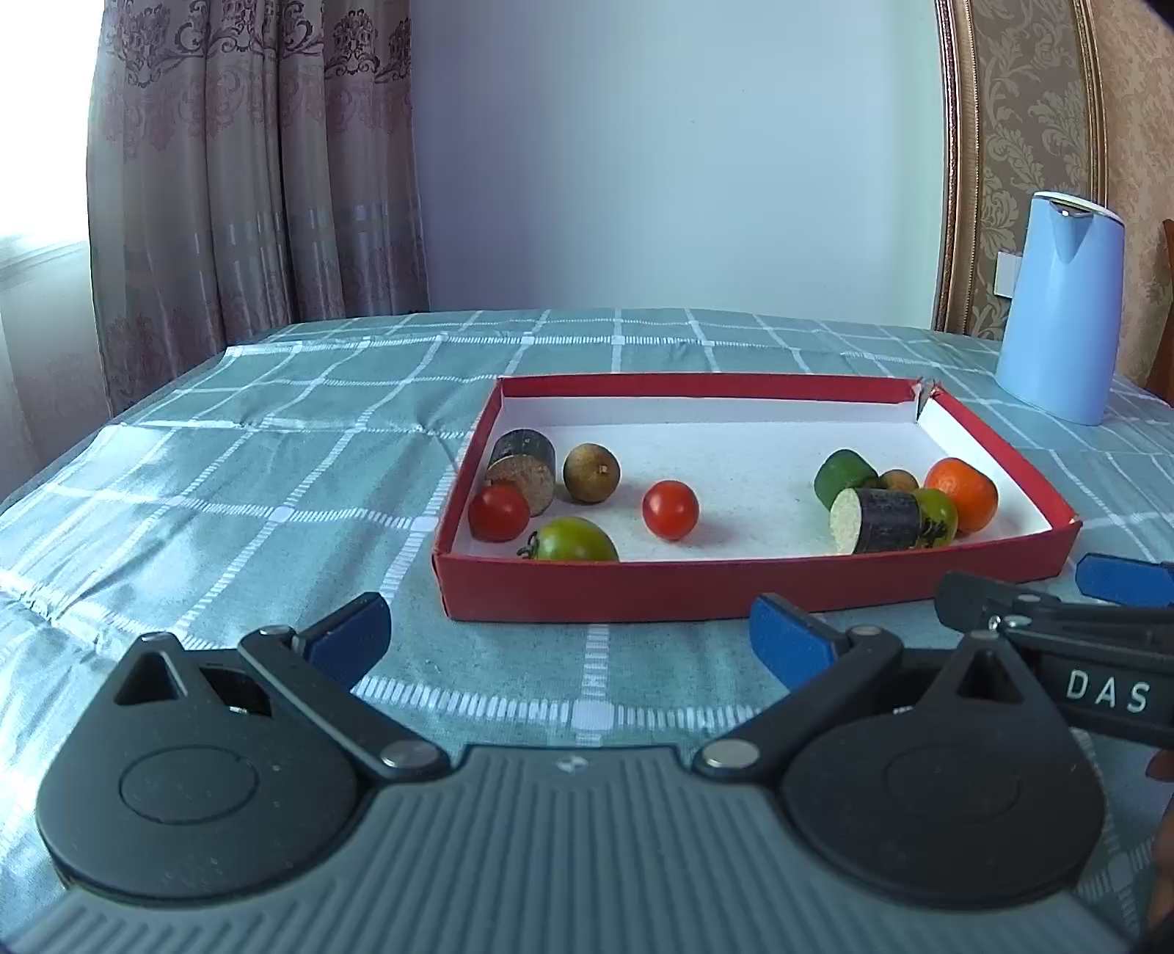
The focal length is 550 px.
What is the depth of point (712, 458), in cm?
31.9
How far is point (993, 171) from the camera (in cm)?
69.8
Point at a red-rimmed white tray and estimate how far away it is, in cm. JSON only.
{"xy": [748, 442], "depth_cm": 33.6}
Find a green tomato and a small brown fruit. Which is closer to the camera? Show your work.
Green tomato: pixel (569, 538), depth ≈ 20.7 cm
Small brown fruit: pixel (588, 468), depth ≈ 26.9 cm
Depths: 20.7 < 26.9
Closer to the camera: green tomato
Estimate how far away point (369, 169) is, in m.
1.094
